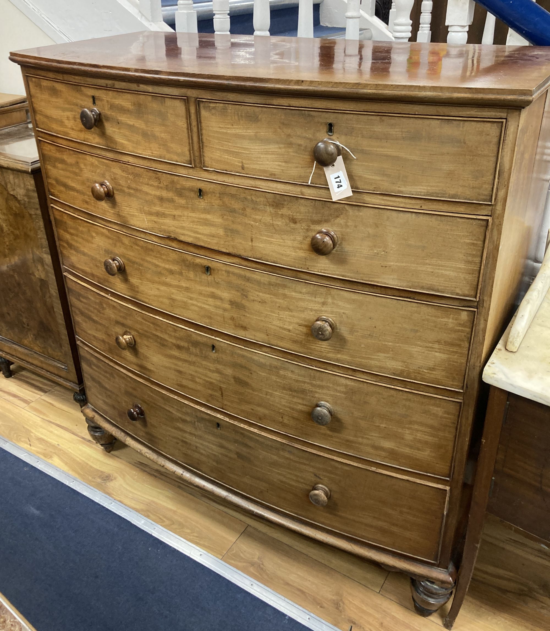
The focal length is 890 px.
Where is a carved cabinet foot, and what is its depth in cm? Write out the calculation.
Location: (429, 596)
Opposite edges: (412, 597), (450, 595)
Apparent span = sqrt((450 - 412)^2 + (597 - 595)^2) = 38 px
Actual span ≈ 8.6 cm
Depth = focal length * actual span / apparent span = 890 * 8.6 / 38 = 201.4 cm
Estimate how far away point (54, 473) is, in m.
2.508
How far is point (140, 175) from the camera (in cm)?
189.3
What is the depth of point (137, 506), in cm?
238.0
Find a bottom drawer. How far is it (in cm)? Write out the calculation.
Location: (274, 466)
Opposite edges: (88, 388), (439, 537)
Apparent span = sqrt((439 - 88)^2 + (537 - 388)^2) = 381 px
Actual span ≈ 87.8 cm
Depth = focal length * actual span / apparent span = 890 * 87.8 / 381 = 205.1 cm
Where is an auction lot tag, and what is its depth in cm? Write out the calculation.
Location: (338, 180)
Opposite edges: (336, 158), (341, 199)
Apparent span = sqrt((341 - 336)^2 + (199 - 158)^2) = 41 px
Actual span ≈ 7.5 cm
Depth = focal length * actual span / apparent span = 890 * 7.5 / 41 = 162.8 cm
